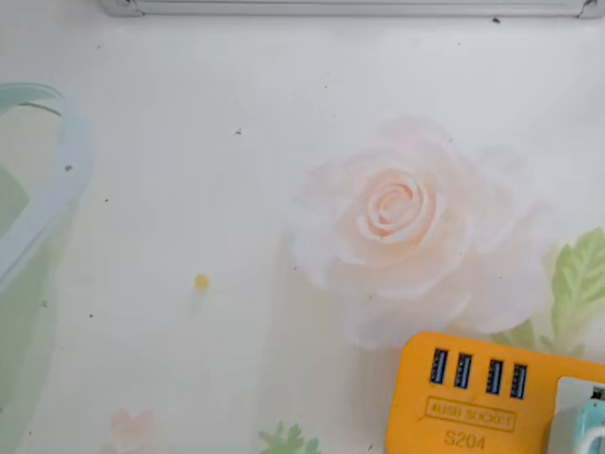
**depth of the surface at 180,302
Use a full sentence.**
The distance between the lens and the surface at 180,302 is 29.9cm.

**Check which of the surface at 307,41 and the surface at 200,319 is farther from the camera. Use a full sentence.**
Looking at the surface at 307,41 and the surface at 200,319, the one further back is the surface at 307,41.

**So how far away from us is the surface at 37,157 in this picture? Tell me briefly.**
From the lens, the surface at 37,157 is about 33.7cm away.

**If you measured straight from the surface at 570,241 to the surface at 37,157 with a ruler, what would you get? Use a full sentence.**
The 3D distance between the surface at 570,241 and the surface at 37,157 comes to 24.4cm.

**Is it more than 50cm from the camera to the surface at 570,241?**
No

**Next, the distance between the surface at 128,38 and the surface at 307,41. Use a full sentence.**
The Euclidean distance from the surface at 128,38 to the surface at 307,41 measures 8.4cm.

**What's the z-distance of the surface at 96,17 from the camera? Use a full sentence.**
The estimated depth of the surface at 96,17 from the camera is 36.3cm.

